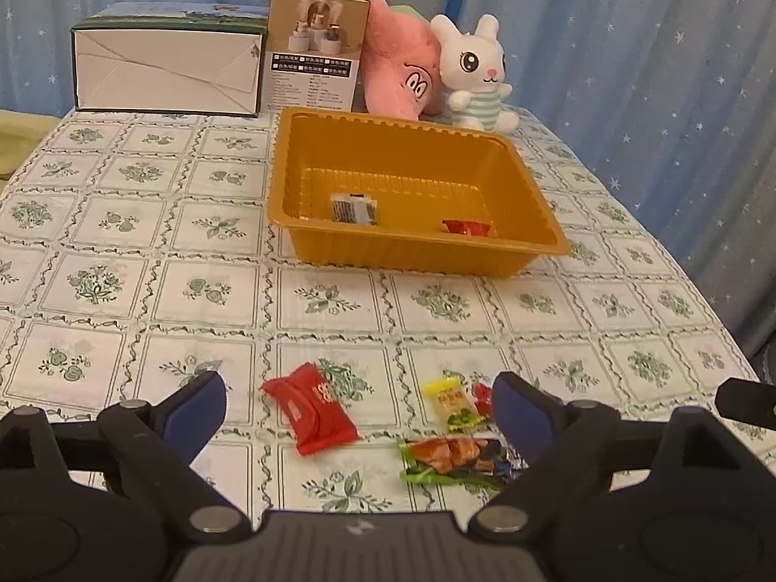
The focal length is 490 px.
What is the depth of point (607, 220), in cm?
58.9
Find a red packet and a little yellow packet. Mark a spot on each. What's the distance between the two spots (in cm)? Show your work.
Red packet: at (316, 417), depth: about 28.9 cm
Little yellow packet: at (454, 404), depth: about 32.6 cm
Difference across the image: about 9.2 cm
Depth difference = 32.6 - 28.9 = 3.7 cm
Straight-line distance = sqrt(difference across the image^2 + depth difference^2) = sqrt(9.2^2 + 3.7^2) = 9.9 cm
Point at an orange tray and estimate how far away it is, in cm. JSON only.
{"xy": [530, 213], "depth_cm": 47.0}
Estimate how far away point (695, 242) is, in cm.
108.6
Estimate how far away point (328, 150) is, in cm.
53.9
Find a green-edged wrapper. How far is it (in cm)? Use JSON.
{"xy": [454, 459], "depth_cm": 28.3}
